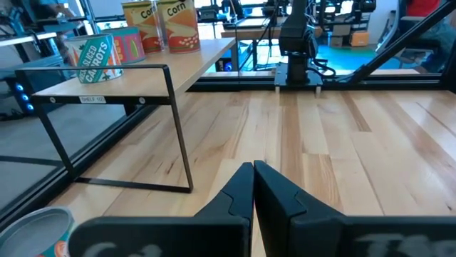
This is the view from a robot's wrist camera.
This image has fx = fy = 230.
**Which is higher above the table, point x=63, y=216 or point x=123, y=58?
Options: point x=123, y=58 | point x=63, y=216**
point x=123, y=58

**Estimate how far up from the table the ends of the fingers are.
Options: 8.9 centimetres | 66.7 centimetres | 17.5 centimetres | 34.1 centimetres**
17.5 centimetres

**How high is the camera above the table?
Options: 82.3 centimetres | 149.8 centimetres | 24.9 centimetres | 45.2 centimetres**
24.9 centimetres

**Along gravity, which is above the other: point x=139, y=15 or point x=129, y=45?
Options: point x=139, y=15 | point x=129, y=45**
point x=139, y=15

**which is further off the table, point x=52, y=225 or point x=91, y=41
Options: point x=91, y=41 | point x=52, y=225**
point x=91, y=41

